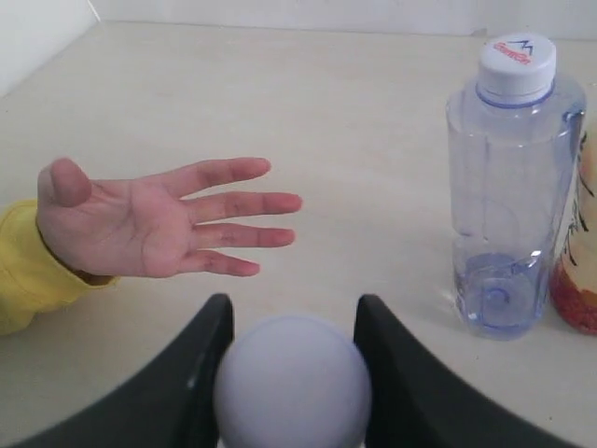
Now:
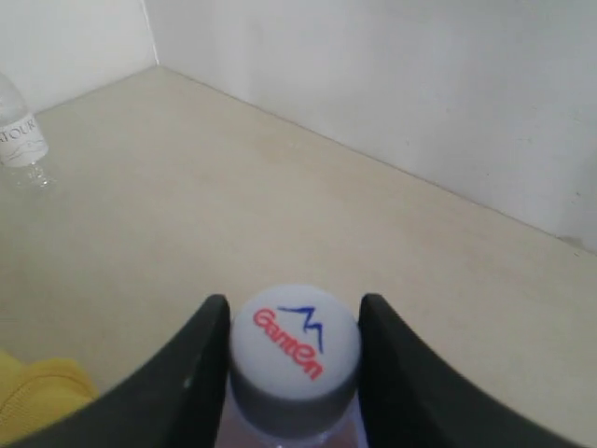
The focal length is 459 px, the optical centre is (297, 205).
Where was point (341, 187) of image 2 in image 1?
[281, 61]
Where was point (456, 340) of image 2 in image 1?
[390, 136]
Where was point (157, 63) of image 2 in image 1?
[98, 20]
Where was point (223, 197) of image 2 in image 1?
[182, 102]
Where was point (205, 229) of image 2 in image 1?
[173, 129]
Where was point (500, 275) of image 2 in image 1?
[423, 80]
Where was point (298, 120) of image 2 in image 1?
[232, 22]
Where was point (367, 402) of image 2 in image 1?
on the gripper
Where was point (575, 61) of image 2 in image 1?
out of view
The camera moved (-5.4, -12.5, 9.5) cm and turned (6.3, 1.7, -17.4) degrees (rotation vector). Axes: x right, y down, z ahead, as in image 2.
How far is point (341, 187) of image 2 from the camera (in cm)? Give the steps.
In image 1: (281, 61)
Lens distortion: small
Corrected for the turn = (281, 61) rotated by (-6.3, -1.7, 17.4) degrees = (303, 114)
Disparity in y = 114 − 187 = -73 px
Pixels from centre = 114 − 205 = -91 px
Depth = (focal length × move down − pixels from centre × move ahead) / disparity = (459 × (-12.5) − (-91) × 9.5) / (-73) = (-5737.5 − (-864.5)) / (-73) = -4873 / (-73) = 66.8 cm
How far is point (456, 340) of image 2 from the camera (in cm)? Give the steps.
In image 1: (390, 136)
Lens distortion: small
Corrected for the turn = (390, 136) rotated by (-6.3, -1.7, 17.4) degrees = (384, 215)
Disparity in y = 215 − 340 = -125 px
Pixels from centre = 215 − 205 = 10 px
Depth = (focal length × move down − pixels from centre × move ahead) / disparity = (459 × (-12.5) − 10 × 9.5) / (-125) = (-5737.5 − 95) / (-125) = -5832.5 / (-125) = 46.7 cm
